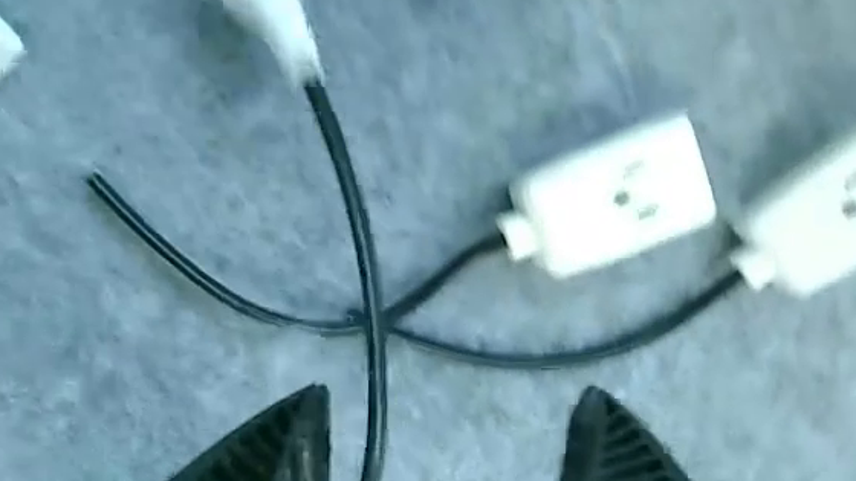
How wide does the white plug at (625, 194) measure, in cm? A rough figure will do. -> 3 centimetres
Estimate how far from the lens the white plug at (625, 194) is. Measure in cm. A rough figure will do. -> 19 centimetres
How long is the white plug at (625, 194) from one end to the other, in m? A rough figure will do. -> 0.06 metres
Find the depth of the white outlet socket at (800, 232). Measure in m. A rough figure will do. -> 0.20 metres
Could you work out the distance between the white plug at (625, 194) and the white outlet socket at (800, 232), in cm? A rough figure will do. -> 6 centimetres
